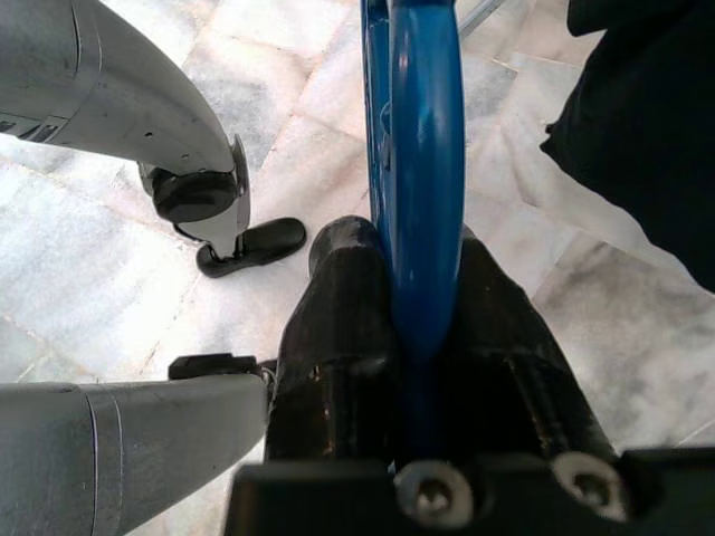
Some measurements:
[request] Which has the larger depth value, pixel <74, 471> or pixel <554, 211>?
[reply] pixel <554, 211>
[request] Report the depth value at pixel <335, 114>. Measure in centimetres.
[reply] approx. 81.2 cm
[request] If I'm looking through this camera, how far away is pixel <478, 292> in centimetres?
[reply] approx. 6.7 cm
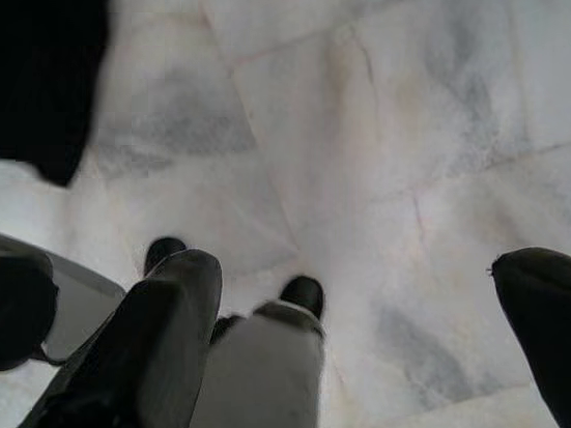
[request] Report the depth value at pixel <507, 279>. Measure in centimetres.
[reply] approx. 9.3 cm
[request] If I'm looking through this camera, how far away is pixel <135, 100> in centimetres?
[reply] approx. 63.5 cm
